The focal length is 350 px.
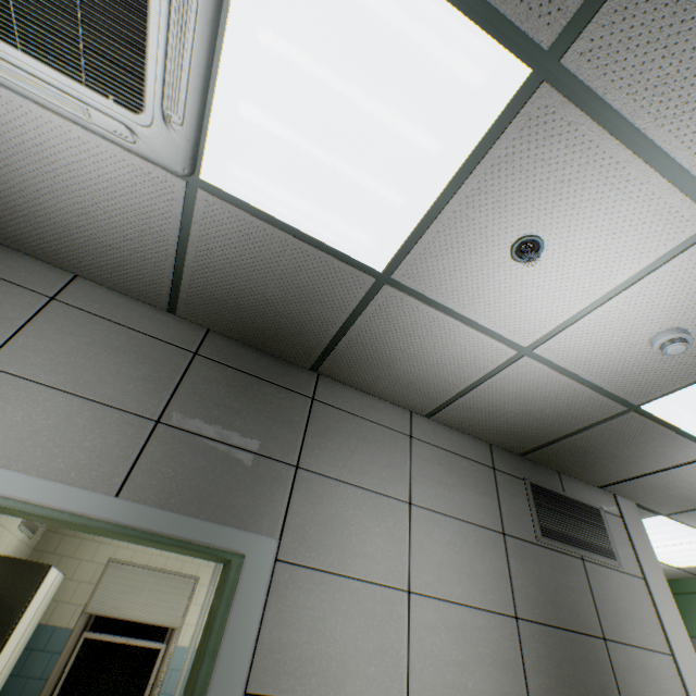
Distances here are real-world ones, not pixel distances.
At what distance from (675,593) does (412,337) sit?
6.58 m

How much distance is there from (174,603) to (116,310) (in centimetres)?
527

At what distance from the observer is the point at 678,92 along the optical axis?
114 centimetres

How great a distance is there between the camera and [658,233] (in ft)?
4.85

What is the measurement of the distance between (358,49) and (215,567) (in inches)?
269

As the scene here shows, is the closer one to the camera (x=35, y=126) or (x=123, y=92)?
(x=123, y=92)

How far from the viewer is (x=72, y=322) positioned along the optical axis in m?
1.96

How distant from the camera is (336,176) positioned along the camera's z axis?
1.48m

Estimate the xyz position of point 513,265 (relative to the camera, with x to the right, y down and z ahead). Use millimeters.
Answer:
(802, -397, 1683)

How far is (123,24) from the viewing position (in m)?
1.14

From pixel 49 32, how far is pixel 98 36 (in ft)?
0.57

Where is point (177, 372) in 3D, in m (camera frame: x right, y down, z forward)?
(-1.01, 0.15, 2.07)

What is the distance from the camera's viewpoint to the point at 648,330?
187cm

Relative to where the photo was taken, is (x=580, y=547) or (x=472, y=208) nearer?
(x=472, y=208)

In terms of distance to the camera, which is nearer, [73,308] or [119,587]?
[73,308]

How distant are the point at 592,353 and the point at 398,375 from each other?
1.16 m

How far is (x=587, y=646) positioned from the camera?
7.64 ft

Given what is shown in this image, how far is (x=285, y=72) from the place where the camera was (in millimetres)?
1229

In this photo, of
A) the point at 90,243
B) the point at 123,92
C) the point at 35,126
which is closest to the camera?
the point at 123,92

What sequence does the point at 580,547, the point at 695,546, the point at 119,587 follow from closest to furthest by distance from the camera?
the point at 580,547, the point at 695,546, the point at 119,587

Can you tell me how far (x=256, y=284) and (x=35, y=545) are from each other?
19.0ft

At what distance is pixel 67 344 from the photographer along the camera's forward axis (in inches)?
74.1

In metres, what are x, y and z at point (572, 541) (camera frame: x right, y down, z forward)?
(1.80, 1.55, 2.80)
